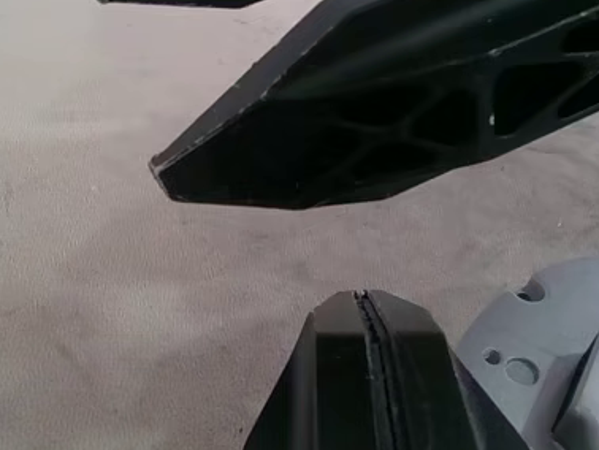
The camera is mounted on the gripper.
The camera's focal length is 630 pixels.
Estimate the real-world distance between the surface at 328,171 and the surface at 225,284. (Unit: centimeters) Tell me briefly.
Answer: The straight-line distance between the surface at 328,171 and the surface at 225,284 is 7.1 centimetres.
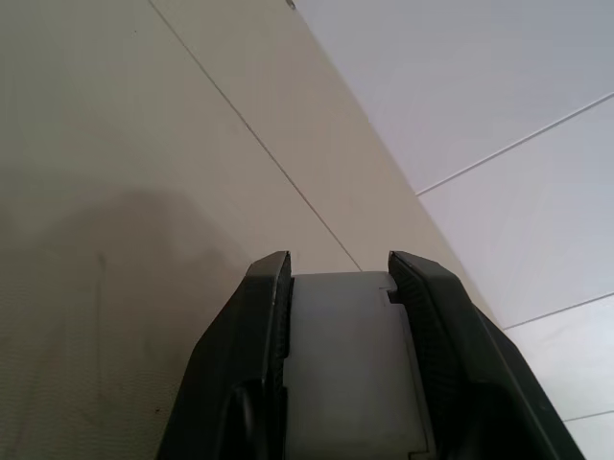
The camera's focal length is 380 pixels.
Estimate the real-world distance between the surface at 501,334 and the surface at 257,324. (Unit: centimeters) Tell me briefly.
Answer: The straight-line distance between the surface at 501,334 and the surface at 257,324 is 4.1 centimetres.
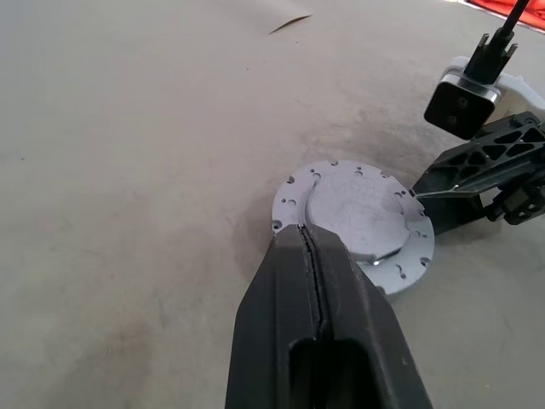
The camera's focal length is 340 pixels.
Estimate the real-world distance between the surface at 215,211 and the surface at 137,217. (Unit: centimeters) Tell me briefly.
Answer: The straight-line distance between the surface at 215,211 and the surface at 137,217 is 5.4 centimetres.
